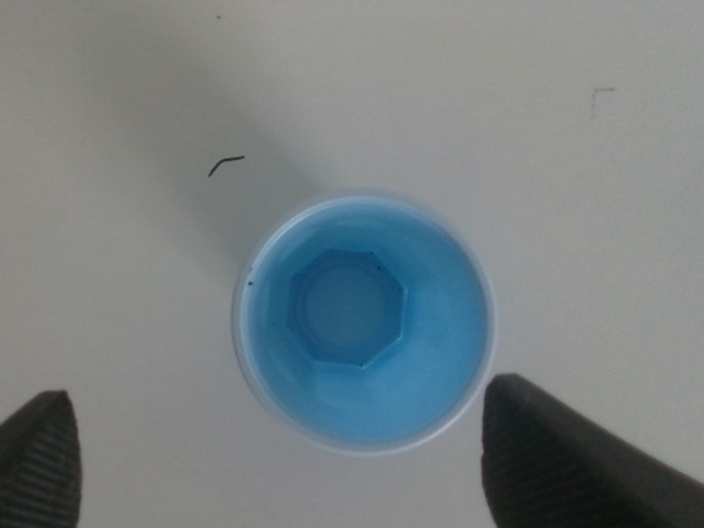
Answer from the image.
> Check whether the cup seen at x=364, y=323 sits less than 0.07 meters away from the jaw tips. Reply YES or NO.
NO
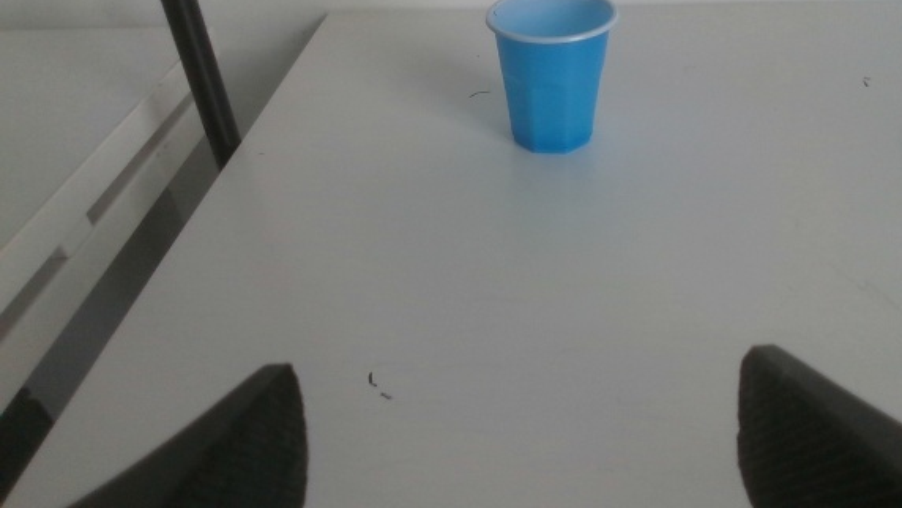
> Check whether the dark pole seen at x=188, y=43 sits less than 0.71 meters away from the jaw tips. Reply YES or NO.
YES
